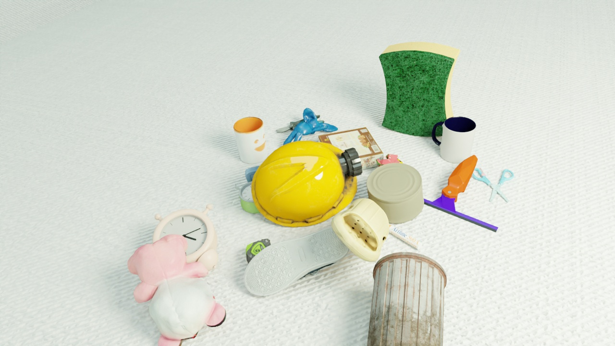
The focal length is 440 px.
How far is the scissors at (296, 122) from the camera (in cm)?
135.3
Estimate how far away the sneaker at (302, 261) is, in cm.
89.0
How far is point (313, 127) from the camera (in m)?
1.250
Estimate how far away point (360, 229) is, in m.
0.831
